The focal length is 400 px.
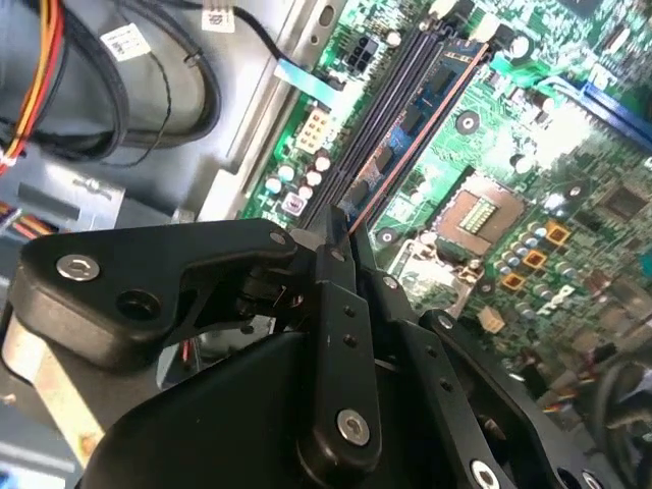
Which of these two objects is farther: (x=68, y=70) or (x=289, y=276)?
(x=68, y=70)

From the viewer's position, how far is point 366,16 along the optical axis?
0.18 metres

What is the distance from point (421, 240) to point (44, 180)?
18.8cm

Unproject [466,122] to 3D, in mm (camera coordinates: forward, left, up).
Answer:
(201, -71, 61)

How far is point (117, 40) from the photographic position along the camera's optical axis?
0.629ft

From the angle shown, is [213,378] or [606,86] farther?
[606,86]

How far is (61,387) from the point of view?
63mm

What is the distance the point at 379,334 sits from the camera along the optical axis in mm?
102

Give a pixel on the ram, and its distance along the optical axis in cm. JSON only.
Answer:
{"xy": [428, 107], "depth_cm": 14.3}

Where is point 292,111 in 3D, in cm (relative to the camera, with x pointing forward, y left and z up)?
(20.0, 1.6, 6.6)

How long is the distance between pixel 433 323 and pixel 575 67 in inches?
6.18

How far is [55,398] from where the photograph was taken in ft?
0.21

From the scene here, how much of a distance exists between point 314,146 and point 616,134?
0.509 ft

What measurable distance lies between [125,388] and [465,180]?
7.66 inches

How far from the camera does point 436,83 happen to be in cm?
14.5

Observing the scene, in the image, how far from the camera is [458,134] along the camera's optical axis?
0.671 feet

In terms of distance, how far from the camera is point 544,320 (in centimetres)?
26.4

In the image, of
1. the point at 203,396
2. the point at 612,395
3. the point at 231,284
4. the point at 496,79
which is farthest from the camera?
the point at 612,395
